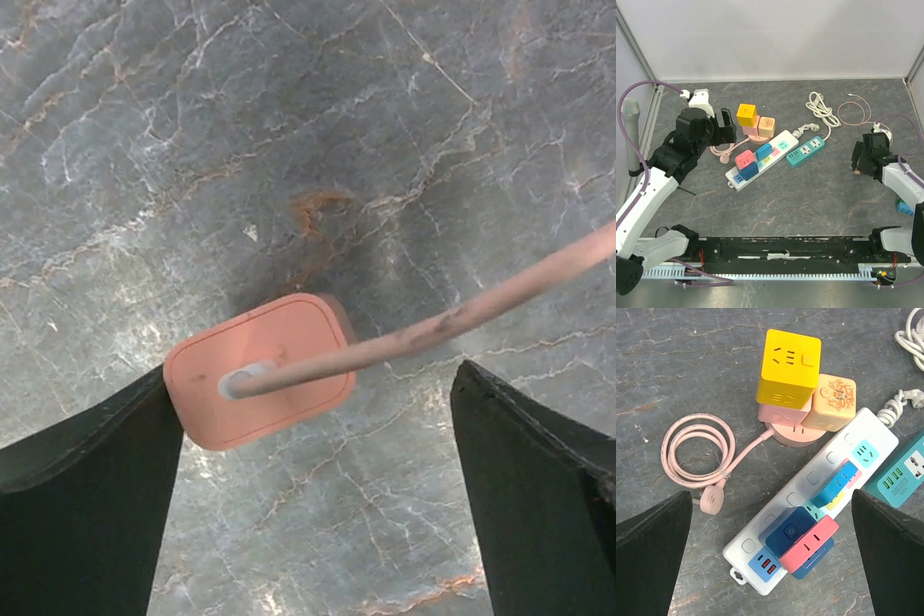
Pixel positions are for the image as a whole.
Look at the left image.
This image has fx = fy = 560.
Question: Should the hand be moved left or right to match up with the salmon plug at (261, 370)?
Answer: left

